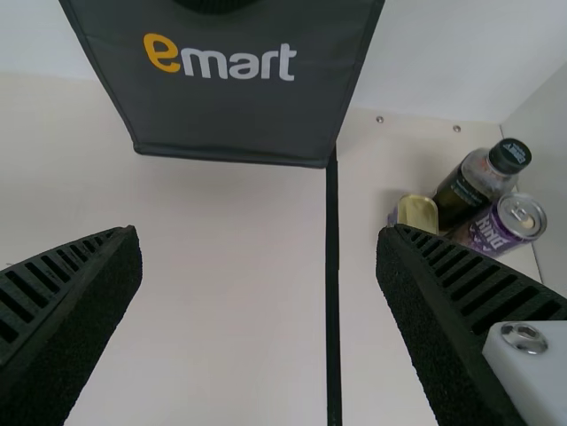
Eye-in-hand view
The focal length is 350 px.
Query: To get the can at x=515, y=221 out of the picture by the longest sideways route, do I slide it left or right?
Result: left
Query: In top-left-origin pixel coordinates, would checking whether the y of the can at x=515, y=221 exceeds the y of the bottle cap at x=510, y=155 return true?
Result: yes
